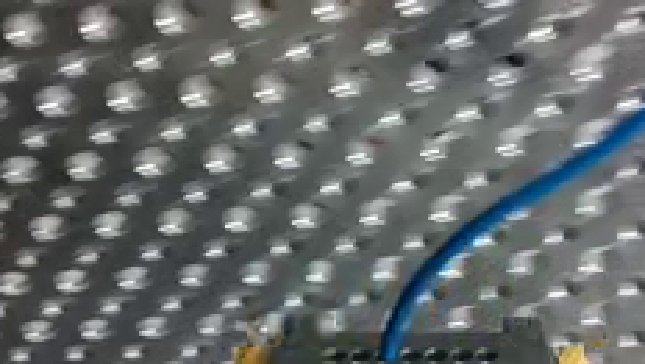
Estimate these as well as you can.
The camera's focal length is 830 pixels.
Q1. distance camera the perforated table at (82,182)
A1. Approximately 24.8 centimeters.

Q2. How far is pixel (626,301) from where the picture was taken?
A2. About 23.6 centimeters.

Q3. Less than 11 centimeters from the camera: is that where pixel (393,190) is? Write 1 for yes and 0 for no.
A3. 0

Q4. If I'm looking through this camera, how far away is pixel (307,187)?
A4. I'd estimate 23.5 centimeters.

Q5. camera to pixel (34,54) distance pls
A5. The depth is 22.8 centimeters.

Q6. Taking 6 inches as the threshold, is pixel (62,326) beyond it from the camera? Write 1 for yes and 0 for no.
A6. 1

